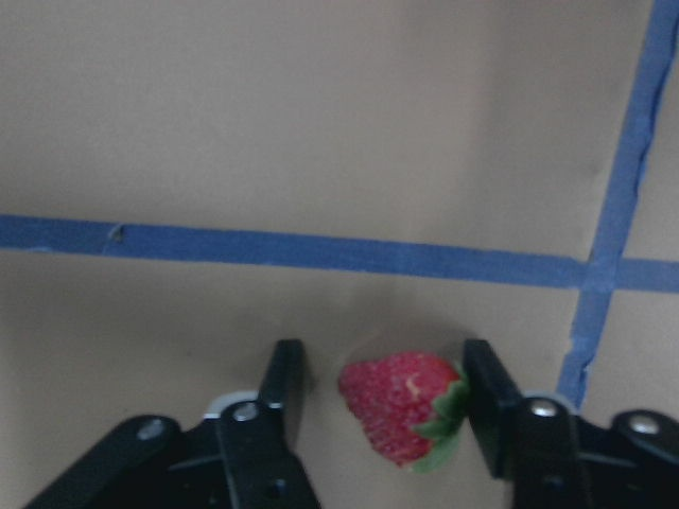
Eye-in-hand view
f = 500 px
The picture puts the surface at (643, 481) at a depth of 3.8 in.
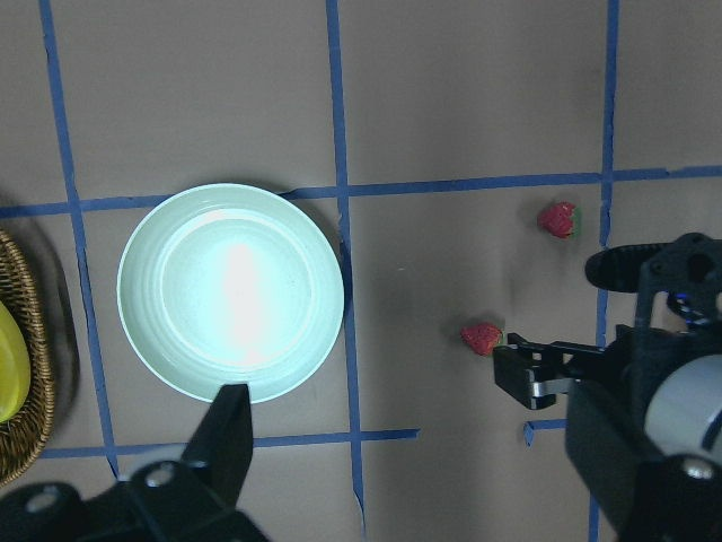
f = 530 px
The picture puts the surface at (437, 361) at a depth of 19.8 in.
